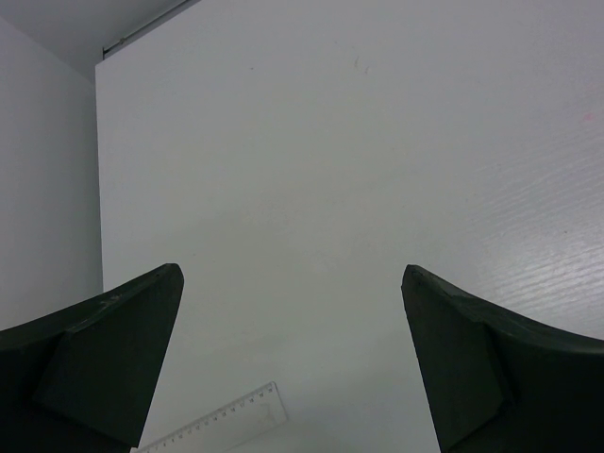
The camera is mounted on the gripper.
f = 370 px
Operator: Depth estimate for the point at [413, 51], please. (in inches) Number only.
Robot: 13.9
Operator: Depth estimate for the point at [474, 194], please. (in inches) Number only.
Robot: 11.7
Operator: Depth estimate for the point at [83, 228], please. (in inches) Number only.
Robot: 21.1
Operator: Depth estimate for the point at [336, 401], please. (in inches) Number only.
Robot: 11.6
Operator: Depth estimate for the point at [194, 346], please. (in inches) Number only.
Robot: 14.0
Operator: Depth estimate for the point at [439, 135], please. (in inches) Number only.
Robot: 12.6
